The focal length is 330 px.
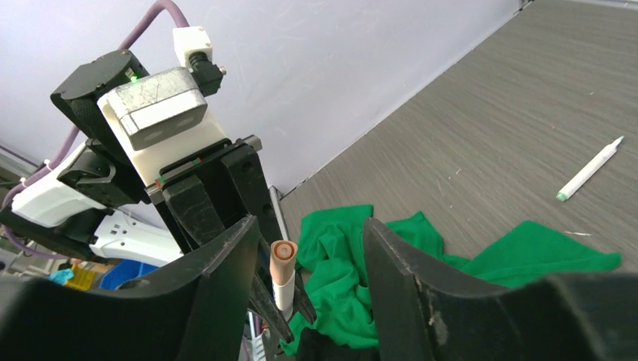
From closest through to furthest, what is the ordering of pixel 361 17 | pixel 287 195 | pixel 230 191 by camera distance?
pixel 230 191 → pixel 361 17 → pixel 287 195

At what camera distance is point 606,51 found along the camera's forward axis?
0.495 m

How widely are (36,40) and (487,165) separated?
0.761m

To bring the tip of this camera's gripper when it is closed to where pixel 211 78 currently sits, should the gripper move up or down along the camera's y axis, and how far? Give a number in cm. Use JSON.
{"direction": "up", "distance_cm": 7.6}

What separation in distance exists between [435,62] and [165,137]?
716 mm

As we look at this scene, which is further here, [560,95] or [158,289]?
[560,95]

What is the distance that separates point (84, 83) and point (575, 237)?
0.512 m

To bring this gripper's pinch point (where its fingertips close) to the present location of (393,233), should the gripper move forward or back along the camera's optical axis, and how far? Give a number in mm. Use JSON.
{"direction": "back", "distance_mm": 32}

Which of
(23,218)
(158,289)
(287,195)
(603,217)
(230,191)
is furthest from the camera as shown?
(287,195)

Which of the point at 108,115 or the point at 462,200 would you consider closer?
the point at 108,115

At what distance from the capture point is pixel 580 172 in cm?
41.3

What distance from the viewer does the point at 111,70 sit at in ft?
0.715

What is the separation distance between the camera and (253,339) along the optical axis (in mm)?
573

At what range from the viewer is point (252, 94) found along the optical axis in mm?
683

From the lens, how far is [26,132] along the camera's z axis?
2.009 ft

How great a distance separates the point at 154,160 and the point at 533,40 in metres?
0.687

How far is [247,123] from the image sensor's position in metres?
0.720

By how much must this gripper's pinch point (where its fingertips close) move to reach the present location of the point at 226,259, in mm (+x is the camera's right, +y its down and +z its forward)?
(-22, 3, -56)

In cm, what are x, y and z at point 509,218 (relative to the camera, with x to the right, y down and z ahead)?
(26.5, 4.6, 44.0)

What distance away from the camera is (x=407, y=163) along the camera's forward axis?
60.8 centimetres

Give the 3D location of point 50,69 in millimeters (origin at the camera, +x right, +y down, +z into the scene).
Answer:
(-463, -201, 563)

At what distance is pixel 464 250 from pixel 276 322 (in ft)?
1.116

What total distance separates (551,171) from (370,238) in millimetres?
445

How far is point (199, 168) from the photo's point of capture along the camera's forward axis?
0.197 meters

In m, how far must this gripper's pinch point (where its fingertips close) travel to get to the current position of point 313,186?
0.592

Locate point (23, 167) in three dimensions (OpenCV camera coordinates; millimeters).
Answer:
(-573, -34, 633)

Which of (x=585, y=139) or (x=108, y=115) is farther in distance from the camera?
(x=585, y=139)
